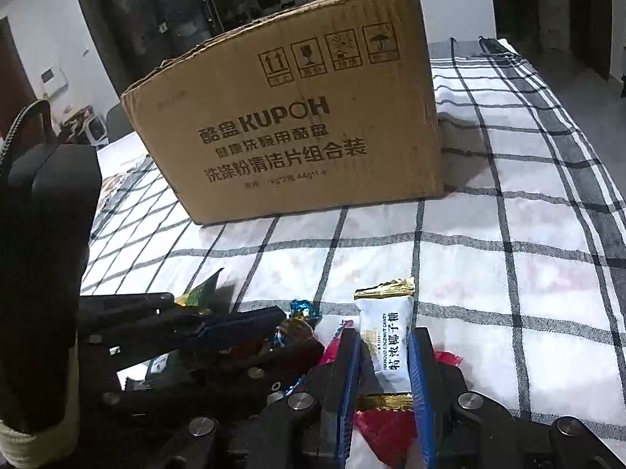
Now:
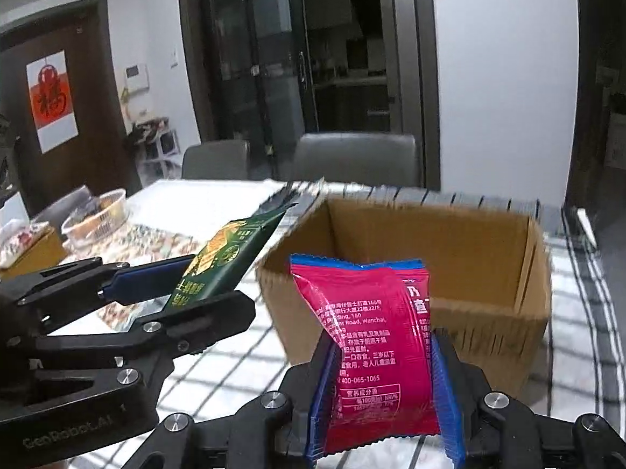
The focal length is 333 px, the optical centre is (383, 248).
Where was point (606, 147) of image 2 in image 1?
[540, 29]
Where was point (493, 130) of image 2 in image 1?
hidden
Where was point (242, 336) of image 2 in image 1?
[151, 220]
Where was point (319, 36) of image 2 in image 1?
out of view
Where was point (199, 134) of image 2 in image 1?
hidden
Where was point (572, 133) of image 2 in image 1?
[491, 2]
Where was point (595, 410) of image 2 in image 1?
[558, 173]
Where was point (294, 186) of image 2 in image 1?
hidden
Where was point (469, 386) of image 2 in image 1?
on the gripper
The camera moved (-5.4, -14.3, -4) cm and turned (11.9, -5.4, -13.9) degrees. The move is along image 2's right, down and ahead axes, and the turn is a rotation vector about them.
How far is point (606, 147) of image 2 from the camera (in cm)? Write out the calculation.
Same point in image 1: (540, 29)
Lens distortion: too large to triangulate
Estimated depth ≈ 270.7 cm
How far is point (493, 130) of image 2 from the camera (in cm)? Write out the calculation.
Same point in image 1: hidden, so can't triangulate
Estimated depth ≈ 130.1 cm
